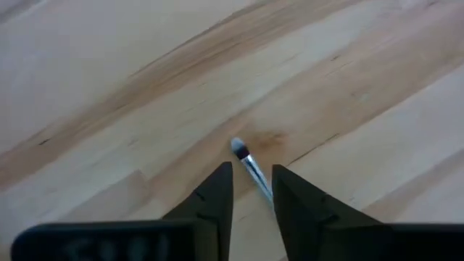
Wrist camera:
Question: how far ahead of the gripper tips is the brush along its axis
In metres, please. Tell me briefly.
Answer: 0.022 meters in the pointing direction.

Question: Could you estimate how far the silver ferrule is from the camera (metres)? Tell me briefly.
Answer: I'd estimate 0.131 meters.

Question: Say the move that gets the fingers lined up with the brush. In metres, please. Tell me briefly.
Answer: The move is 0.007 meters to the left and 0.003 meters up.

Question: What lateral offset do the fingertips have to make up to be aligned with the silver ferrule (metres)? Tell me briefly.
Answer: Just about 0.002 meters to the left.

